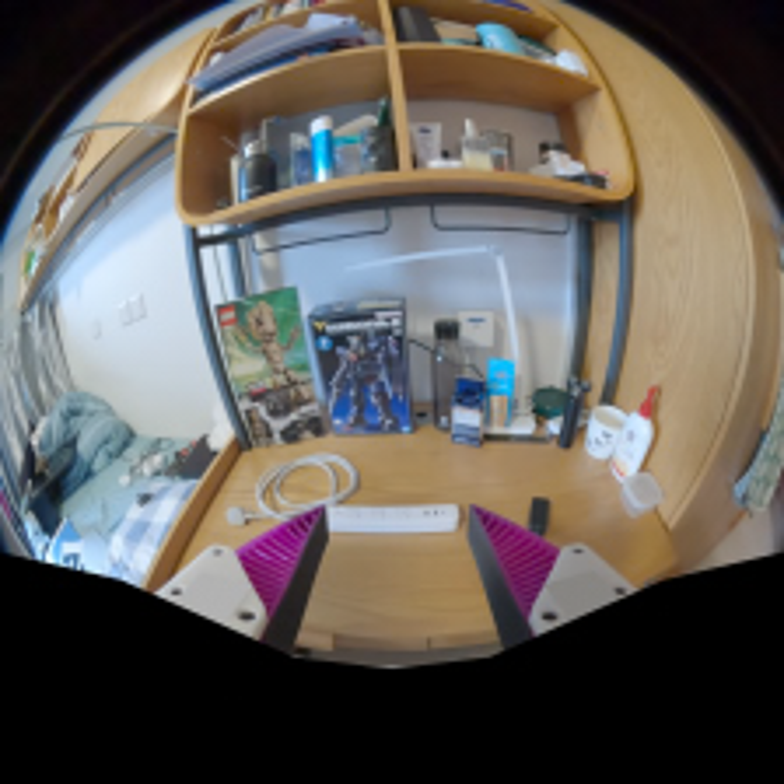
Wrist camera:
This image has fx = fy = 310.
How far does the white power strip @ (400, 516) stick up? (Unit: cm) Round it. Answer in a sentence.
I'd say 3 centimeters.

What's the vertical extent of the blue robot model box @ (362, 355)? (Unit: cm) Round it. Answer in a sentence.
Its top is 31 centimeters up.

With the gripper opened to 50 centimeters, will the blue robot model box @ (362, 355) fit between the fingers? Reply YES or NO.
YES

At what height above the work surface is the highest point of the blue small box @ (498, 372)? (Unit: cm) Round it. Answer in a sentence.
Its top is 18 centimeters up.

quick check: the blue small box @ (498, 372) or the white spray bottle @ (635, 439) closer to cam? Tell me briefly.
The white spray bottle, I think.

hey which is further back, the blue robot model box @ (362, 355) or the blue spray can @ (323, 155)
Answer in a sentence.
The blue robot model box, it's more distant.

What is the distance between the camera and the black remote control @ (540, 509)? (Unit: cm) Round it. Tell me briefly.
Close to 43 centimeters.

